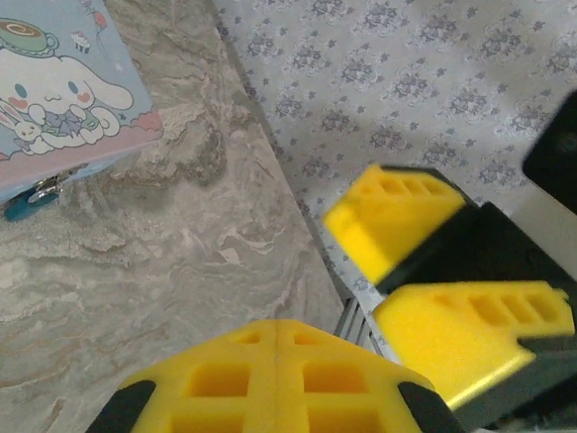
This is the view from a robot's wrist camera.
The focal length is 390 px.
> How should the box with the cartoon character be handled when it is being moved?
The box should be gripped gently by its sides and kept level to avoid scratching the printed design or spilling any contents.
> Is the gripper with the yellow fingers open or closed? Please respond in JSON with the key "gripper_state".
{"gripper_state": "open"}
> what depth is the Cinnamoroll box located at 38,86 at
The camera is separated from the Cinnamoroll box located at 38,86 by 21.8cm.
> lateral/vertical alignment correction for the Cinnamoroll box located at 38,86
The horizontal and vertical correction to target the Cinnamoroll box located at 38,86 is 13.5cm to the left and 3.3cm up.
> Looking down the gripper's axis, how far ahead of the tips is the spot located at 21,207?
The axial distance from the jaws to the spot located at 21,207 is 14.9cm.
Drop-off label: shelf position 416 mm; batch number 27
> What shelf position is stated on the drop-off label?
The stated shelf position is 416 mm.
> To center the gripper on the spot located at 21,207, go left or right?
To bring the tool in line with the spot located at 21,207, nudge it left.
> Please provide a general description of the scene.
The photograph shows a marbled grey-brown surface beside a pale covering with a floral pattern. A light blue and pink box decorated with a white, long-eared cartoon character rests at the upper left. Yellow and black gripper parts occupy the lower and right portions of the view.
